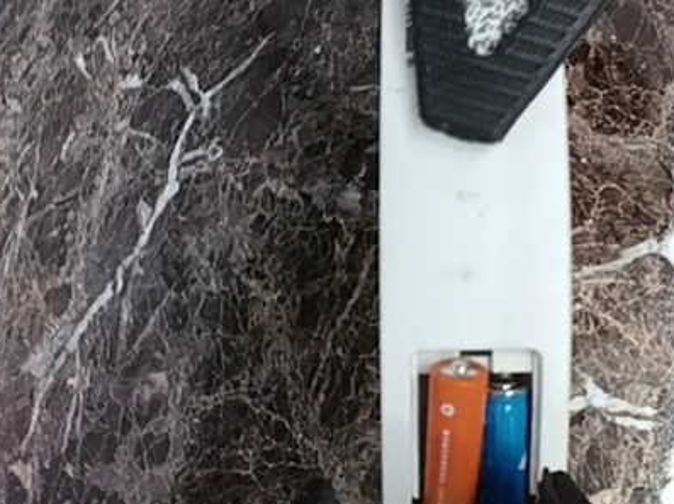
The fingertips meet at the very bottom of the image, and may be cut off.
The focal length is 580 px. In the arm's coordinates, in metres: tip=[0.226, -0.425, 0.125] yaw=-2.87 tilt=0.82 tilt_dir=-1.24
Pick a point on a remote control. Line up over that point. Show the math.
Remote control: pixel (472, 240)
Where the gripper would land: (441, 497)
Gap right in the picture ~ 0.008 m
Gap up in the picture ~ 0.046 m
Picture right, in the arm's axes = (cos(yaw), sin(yaw)) = (cos(-2.87), sin(-2.87)) = (-0.963, -0.268)
Picture up, in the arm's axes = (-sin(yaw), cos(yaw)) = (0.268, -0.963)
Move = gap right * picture right + gap up * picture up = 0.008 * (-0.963, -0.268) + 0.046 * (0.268, -0.963) = (0.005, -0.046) m
Target = tip + move = (0.226, -0.425) + (0.005, -0.046) = (0.231, -0.471) m
Distance to move = sqrt(0.005**2 + (-0.046)**2) = 0.046 m
Lined up before the move (within 0.02 m)? 0.046 >= 0.02, so no
